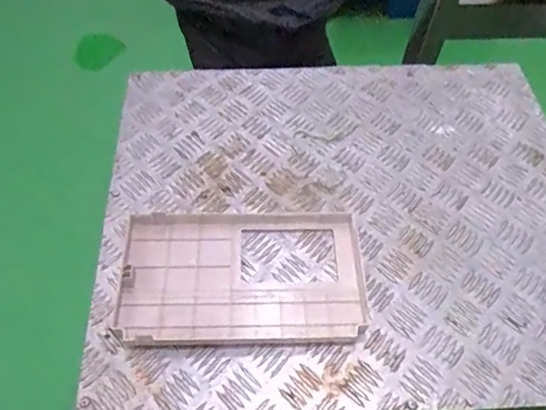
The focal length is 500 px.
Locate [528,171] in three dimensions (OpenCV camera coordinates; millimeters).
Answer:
(328, -44, 649)

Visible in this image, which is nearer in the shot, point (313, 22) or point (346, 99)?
point (346, 99)

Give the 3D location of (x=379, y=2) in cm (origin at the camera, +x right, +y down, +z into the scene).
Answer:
(46.9, -88.7, 221.0)

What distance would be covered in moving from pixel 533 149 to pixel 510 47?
0.98m

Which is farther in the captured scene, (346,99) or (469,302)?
(346,99)

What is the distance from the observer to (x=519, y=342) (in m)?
0.52

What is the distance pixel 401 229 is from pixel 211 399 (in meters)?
0.29

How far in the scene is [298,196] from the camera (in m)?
0.62

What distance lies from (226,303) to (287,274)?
7.6 centimetres

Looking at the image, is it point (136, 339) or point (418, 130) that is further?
point (418, 130)

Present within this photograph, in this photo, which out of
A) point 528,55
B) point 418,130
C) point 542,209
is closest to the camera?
point 542,209

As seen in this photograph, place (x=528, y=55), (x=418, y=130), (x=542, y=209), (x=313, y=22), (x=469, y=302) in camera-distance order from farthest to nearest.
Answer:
(x=528, y=55) → (x=313, y=22) → (x=418, y=130) → (x=542, y=209) → (x=469, y=302)

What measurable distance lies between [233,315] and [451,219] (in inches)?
11.35

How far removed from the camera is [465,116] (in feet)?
2.32

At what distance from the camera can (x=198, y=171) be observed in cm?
64.0

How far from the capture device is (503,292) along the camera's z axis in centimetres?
55.3

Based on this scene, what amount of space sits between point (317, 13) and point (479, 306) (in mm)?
915

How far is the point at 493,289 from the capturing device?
1.822 ft

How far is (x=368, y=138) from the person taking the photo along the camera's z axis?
0.68 metres

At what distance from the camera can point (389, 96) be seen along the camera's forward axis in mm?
724

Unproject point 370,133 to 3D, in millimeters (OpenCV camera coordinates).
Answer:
(132, -97, 685)

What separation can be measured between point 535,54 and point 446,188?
114.9 centimetres

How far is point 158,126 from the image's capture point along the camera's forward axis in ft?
2.23
